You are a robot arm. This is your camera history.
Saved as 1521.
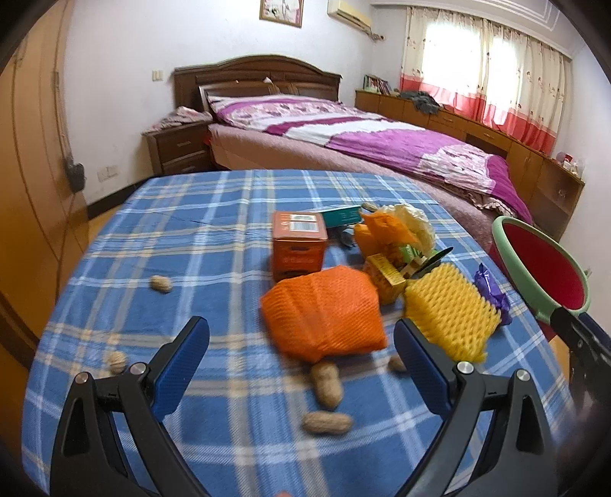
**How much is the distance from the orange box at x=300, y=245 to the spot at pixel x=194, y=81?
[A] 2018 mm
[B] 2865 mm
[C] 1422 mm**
A

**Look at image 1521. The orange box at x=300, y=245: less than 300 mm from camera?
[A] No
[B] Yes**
B

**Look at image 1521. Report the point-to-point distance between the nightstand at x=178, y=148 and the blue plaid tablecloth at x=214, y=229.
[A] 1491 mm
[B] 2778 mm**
A

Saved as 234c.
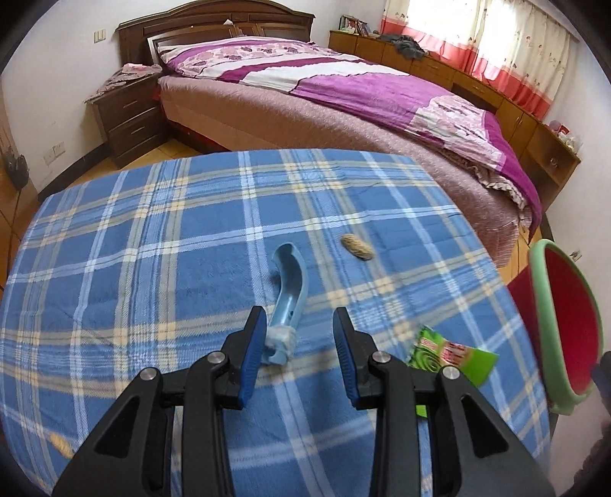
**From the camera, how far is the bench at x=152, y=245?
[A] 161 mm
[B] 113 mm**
A

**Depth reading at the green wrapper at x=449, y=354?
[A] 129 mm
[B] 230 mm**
A

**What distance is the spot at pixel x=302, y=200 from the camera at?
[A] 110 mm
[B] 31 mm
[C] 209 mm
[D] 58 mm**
C

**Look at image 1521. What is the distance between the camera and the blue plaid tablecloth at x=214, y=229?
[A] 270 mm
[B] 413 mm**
A

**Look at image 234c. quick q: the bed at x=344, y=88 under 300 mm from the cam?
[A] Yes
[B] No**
B

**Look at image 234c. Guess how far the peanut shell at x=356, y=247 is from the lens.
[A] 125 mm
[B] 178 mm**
B

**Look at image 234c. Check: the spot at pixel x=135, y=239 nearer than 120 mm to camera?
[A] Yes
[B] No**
B

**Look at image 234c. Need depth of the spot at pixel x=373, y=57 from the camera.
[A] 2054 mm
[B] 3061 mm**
A

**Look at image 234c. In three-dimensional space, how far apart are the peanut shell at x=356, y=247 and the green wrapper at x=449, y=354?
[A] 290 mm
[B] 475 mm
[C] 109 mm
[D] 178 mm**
C

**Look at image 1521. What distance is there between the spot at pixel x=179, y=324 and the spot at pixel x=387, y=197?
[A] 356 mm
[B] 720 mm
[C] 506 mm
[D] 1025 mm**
A

